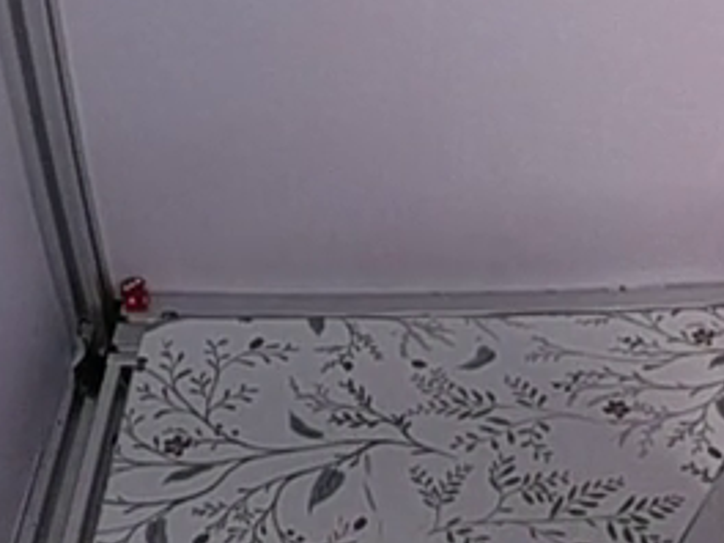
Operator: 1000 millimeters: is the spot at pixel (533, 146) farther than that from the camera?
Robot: No.
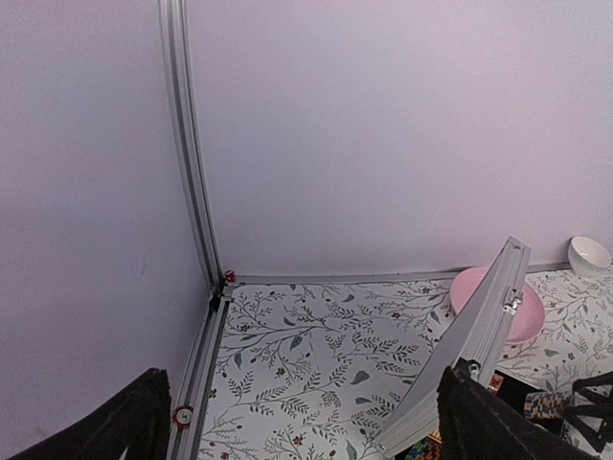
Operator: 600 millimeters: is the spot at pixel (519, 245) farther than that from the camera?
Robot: No.
